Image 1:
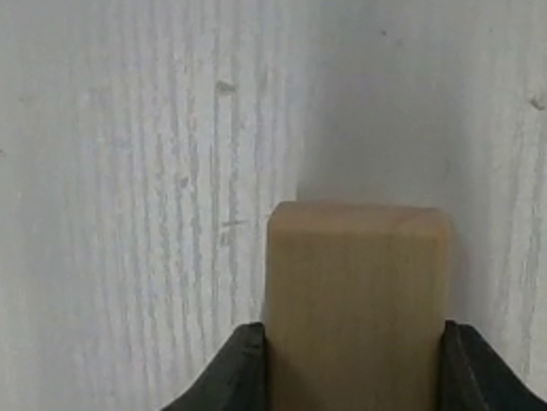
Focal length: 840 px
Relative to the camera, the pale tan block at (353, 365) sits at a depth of 13.3 centimetres.
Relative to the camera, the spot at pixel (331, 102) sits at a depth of 15.1 centimetres.
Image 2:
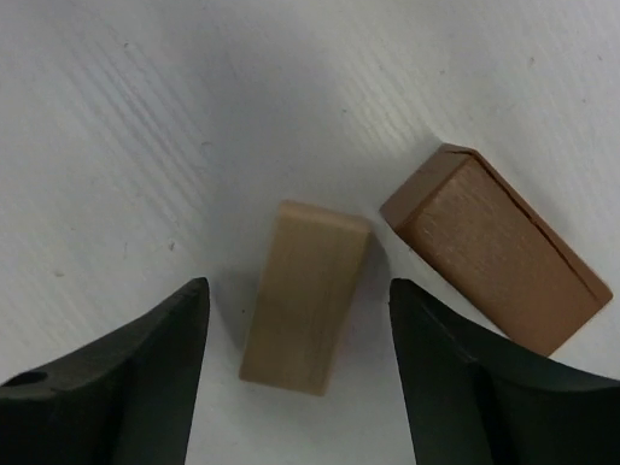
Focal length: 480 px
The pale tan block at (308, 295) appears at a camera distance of 15.5 centimetres.
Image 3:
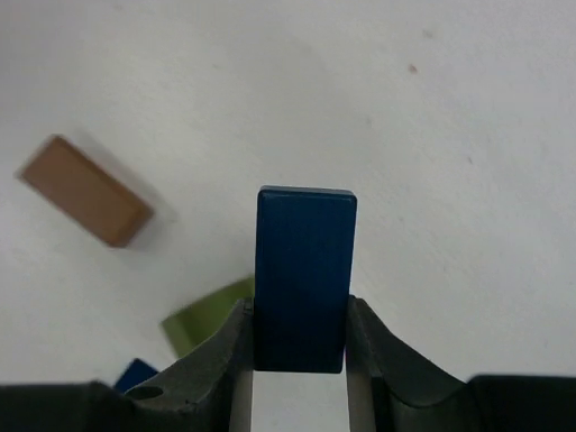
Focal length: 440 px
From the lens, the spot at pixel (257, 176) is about 26.4 centimetres away.
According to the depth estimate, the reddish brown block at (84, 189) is 23.0 centimetres from the camera.
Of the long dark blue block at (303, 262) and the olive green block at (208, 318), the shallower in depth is the long dark blue block.
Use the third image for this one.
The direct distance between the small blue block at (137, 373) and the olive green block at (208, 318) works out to 5.0 centimetres.
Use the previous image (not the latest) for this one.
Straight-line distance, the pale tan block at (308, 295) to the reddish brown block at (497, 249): 6.0 centimetres.
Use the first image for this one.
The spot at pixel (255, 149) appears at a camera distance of 15.4 centimetres.
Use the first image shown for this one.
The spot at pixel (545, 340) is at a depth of 15.4 centimetres.
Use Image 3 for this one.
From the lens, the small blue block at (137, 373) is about 24.6 centimetres away.
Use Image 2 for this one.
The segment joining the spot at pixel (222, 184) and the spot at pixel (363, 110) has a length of 5.2 centimetres.
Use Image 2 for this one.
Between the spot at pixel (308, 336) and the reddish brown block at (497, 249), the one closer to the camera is the reddish brown block at (497, 249).
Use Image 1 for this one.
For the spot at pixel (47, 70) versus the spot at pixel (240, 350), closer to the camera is the spot at pixel (240, 350).
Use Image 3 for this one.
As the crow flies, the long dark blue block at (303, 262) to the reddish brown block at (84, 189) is 15.2 centimetres.
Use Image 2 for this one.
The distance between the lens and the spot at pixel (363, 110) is 15.1 centimetres.
